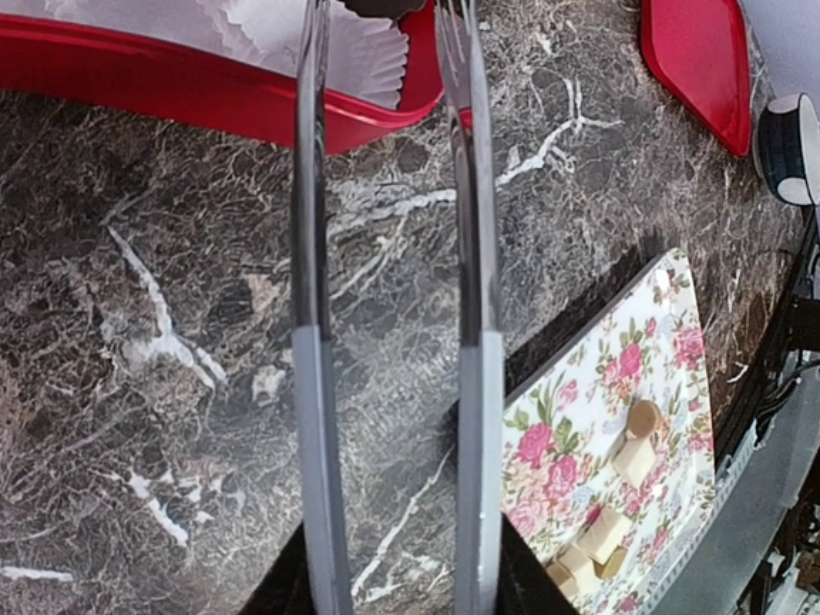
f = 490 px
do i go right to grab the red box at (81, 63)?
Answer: Nope
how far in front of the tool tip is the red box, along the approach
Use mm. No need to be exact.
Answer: 62
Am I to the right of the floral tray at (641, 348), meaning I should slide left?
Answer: Nope
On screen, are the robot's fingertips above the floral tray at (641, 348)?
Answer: Nope
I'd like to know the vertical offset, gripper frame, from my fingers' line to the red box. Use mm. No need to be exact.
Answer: up by 97
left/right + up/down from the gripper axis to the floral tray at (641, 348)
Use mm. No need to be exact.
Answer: right by 161, down by 76
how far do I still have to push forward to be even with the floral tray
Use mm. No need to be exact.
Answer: 187
